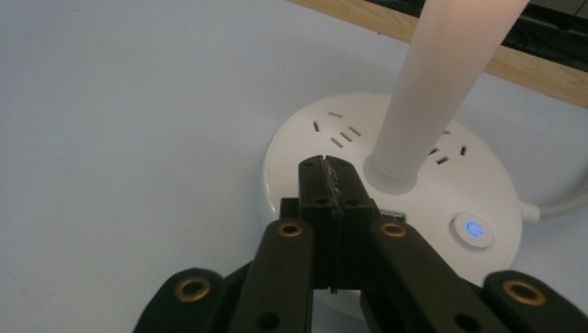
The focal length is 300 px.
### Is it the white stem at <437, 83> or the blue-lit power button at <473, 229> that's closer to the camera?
The white stem

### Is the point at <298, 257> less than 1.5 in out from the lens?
No

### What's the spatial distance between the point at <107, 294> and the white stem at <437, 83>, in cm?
14.9 cm

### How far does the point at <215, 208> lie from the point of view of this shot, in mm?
154 mm

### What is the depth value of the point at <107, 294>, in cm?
12.7 cm

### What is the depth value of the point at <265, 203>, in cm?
12.9 cm

